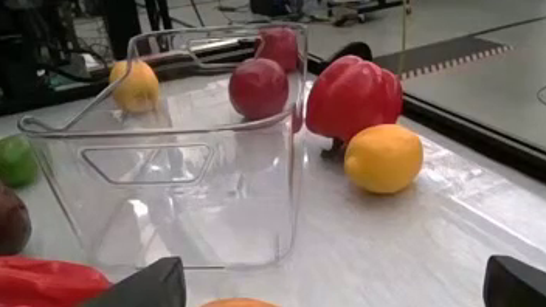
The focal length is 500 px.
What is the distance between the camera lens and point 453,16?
14.742ft

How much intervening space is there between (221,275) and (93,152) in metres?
0.11

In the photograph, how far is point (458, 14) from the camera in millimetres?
4534

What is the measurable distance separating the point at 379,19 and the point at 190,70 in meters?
4.16

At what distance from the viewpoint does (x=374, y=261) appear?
1.078 ft

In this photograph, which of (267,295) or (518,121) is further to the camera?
(518,121)

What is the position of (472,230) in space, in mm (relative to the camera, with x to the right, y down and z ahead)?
(142, 55, 351)

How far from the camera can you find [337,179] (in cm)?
43.1

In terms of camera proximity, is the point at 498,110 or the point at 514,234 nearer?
the point at 514,234

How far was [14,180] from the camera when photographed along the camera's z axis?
1.504 feet

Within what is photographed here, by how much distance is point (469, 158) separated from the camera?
449 mm

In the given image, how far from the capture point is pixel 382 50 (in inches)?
148.12

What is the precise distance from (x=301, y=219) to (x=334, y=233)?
0.03 m

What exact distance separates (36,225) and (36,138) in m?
0.14

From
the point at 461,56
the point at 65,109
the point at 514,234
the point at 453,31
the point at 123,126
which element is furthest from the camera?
the point at 453,31

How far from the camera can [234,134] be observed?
0.28 m

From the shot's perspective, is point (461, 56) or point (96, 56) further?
point (461, 56)

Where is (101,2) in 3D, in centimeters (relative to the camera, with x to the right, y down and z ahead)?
(-37.4, -32.8, 114.2)

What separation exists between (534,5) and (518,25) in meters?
0.62

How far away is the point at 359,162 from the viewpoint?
385mm

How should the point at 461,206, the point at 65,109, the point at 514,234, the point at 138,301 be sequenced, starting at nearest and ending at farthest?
the point at 138,301
the point at 514,234
the point at 461,206
the point at 65,109

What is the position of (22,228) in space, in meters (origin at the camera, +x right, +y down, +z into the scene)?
(-0.174, 0.053, 0.351)

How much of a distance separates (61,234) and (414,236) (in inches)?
10.39
